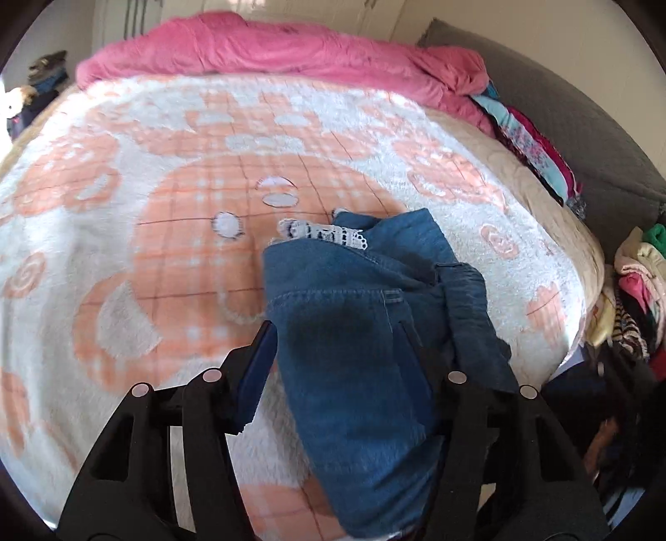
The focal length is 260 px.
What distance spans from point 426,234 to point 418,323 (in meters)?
0.107

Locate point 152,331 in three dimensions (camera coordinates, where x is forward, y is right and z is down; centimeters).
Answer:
(13.4, -11.9, 4.4)

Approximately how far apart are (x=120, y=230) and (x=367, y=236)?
0.220m

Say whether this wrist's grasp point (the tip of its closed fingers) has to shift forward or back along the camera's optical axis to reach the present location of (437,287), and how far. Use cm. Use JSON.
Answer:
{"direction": "forward", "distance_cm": 3.4}

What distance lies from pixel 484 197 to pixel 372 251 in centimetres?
32.4

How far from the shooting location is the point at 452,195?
1.155 ft

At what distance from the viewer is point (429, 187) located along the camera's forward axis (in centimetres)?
34.3

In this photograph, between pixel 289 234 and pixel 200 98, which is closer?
pixel 289 234

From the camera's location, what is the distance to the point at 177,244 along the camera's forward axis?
182mm

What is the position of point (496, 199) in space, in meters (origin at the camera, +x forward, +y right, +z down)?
(0.406, 0.312, -0.124)

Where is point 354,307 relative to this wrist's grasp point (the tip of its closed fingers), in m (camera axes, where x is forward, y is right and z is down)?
(0.011, 0.012, -0.011)

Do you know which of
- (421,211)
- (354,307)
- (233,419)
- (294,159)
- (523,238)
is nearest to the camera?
(233,419)

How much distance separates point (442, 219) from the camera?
1.001 ft

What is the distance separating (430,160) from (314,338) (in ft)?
1.325

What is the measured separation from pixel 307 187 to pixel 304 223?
10.1cm

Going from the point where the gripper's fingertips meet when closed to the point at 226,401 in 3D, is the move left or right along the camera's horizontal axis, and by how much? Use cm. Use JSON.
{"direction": "left", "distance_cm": 3.3}

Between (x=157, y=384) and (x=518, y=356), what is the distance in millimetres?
315

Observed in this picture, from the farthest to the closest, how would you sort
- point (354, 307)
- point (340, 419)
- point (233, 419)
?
point (354, 307) → point (340, 419) → point (233, 419)

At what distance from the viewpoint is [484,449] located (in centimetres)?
4.3

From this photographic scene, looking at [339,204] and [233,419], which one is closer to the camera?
[233,419]

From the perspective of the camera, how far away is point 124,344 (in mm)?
121

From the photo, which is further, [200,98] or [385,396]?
[200,98]

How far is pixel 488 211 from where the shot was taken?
0.361 metres

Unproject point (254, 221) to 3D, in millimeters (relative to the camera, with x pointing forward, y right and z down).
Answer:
(219, -70, -39)

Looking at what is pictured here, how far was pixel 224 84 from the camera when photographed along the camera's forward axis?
426mm

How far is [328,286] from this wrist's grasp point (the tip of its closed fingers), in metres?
0.027

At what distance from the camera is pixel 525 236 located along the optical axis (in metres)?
0.360
